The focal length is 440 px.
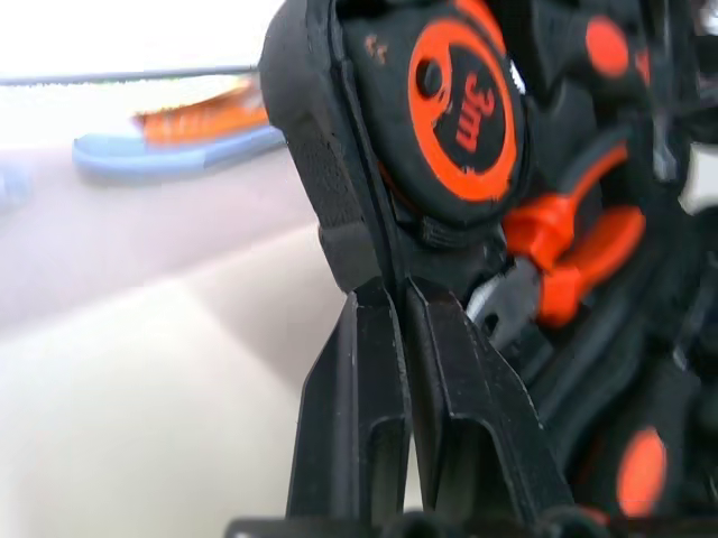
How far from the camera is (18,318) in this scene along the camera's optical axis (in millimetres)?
183

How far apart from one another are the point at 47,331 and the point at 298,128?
150 mm

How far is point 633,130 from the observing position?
0.164 meters

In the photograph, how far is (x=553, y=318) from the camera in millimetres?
139

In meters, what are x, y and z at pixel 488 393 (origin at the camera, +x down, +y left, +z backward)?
(0.017, -0.019, -0.063)

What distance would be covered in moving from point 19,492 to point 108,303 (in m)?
0.091

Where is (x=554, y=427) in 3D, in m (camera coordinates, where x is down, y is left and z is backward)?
(0.043, -0.055, -0.123)

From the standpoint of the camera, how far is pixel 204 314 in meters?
0.197

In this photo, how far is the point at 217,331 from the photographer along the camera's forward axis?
18.8 cm

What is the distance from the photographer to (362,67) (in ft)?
0.298

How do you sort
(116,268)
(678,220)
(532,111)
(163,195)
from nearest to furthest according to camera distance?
(532,111), (678,220), (116,268), (163,195)

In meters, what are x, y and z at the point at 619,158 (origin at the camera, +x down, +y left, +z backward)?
(-0.042, -0.096, -0.161)

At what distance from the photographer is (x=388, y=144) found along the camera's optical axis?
9.4 cm

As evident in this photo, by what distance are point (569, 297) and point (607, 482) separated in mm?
53

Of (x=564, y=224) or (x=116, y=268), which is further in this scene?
(x=116, y=268)

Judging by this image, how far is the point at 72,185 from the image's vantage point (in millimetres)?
303

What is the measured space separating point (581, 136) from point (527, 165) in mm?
35

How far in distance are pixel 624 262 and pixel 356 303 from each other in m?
0.121

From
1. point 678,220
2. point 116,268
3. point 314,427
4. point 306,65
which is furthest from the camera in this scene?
point 116,268

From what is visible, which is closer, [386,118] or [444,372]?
[444,372]

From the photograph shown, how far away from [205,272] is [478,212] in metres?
0.157

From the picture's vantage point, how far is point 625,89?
16.0 centimetres

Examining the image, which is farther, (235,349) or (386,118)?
(235,349)
